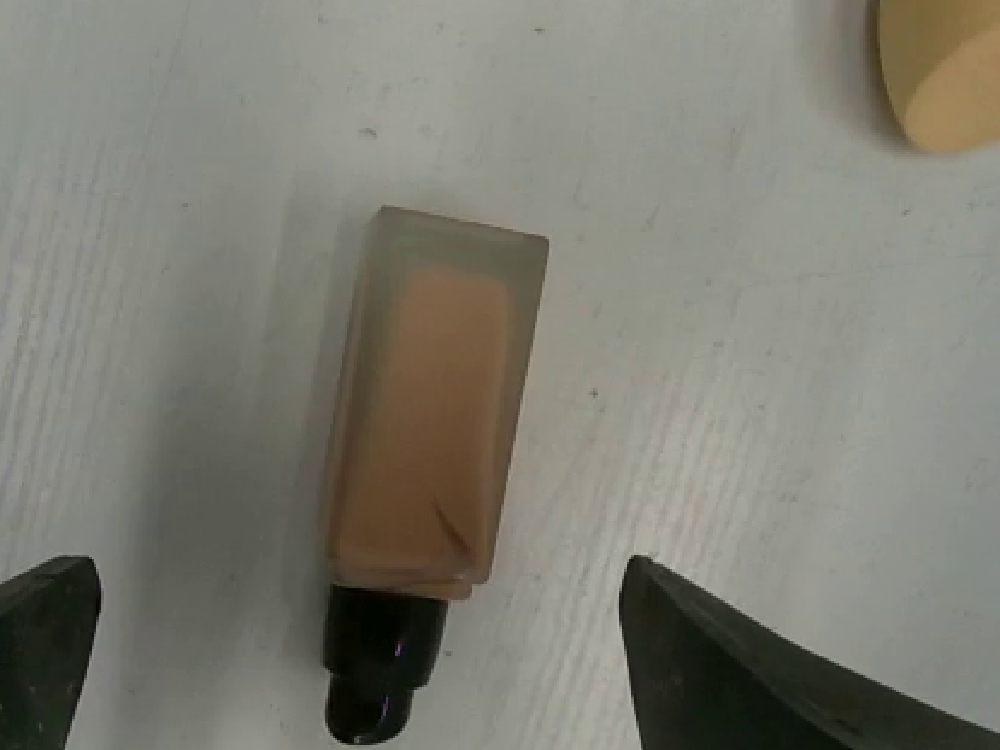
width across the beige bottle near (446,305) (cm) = 3
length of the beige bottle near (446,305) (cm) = 10
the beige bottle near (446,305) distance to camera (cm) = 17
